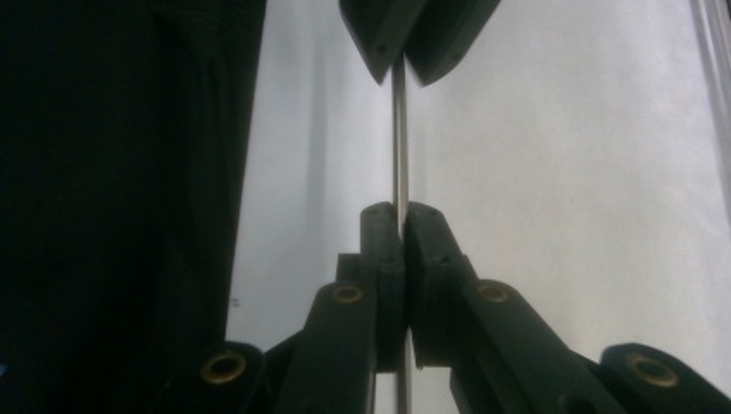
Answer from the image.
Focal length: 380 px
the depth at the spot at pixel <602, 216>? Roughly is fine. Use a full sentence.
From the viewpoint of this photo, the spot at pixel <602, 216> is 0.17 m away.

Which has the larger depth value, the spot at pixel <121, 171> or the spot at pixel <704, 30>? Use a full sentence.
Measured from the camera, the farther of the spot at pixel <121, 171> and the spot at pixel <704, 30> is the spot at pixel <704, 30>.

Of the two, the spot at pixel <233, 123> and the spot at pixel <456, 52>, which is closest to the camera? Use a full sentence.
The nearer to the camera, of the spot at pixel <233, 123> and the spot at pixel <456, 52>, is the spot at pixel <456, 52>.

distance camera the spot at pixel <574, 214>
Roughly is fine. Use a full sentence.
The spot at pixel <574, 214> lies at roughly 0.17 m from the camera.

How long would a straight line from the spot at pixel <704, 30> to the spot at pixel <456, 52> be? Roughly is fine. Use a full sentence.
Measured in 3D, the distance from the spot at pixel <704, 30> to the spot at pixel <456, 52> is 0.22 m.

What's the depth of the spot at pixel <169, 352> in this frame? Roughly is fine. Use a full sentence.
In camera coordinates, the spot at pixel <169, 352> has a depth of 0.13 m.

